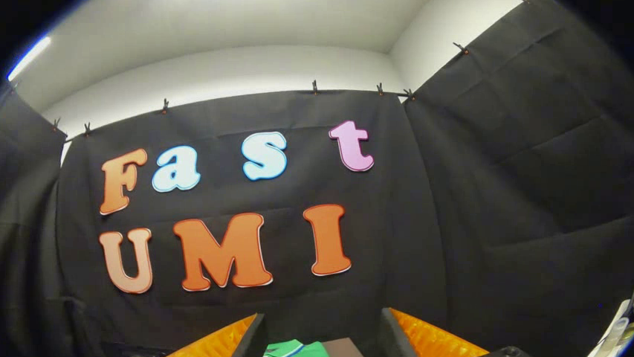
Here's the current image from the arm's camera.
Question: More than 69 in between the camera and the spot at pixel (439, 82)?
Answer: No

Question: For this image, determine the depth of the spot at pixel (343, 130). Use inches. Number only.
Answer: 49.5

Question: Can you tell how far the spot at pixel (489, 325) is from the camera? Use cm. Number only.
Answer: 68.6

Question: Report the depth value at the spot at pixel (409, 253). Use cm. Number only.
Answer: 103.9

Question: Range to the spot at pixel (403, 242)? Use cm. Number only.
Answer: 105.7

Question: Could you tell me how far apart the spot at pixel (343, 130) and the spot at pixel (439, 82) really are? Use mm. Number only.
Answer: 699

